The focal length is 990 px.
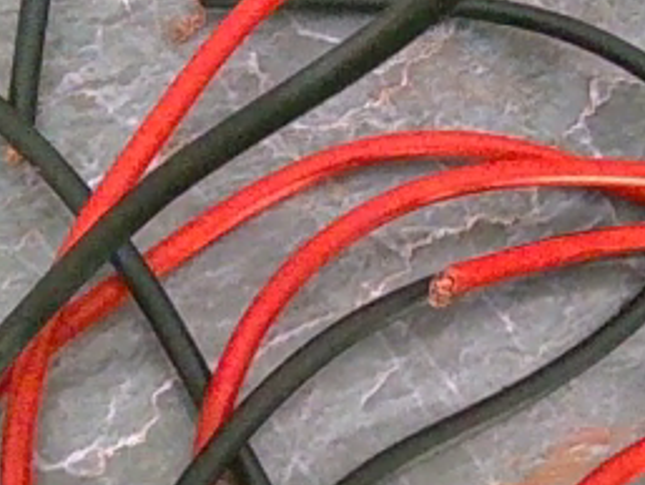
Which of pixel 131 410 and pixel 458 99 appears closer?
pixel 131 410

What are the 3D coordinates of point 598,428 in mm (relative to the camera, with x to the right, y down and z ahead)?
(34, 23, 118)

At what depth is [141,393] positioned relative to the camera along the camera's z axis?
4.35 inches

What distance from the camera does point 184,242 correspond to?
11.4 centimetres

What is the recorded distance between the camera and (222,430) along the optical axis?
0.340 ft

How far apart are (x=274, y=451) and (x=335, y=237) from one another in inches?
0.99

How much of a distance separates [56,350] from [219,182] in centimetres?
2.8

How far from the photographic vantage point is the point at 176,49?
127mm

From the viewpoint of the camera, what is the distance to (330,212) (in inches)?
4.81

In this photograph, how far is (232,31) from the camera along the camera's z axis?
118 mm

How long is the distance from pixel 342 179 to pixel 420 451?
3.5 centimetres

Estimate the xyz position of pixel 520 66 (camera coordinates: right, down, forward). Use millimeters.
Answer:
(27, -24, 135)

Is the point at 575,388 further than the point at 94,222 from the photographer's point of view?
Yes

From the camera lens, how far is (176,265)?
0.381ft

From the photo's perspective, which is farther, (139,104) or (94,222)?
(139,104)

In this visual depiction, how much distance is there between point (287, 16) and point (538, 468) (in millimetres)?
66

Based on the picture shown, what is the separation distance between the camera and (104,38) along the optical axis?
125mm

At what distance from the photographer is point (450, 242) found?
0.406 ft

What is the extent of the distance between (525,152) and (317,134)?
27 mm

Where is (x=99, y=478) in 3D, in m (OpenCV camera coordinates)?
(-0.024, 0.026, 0.106)
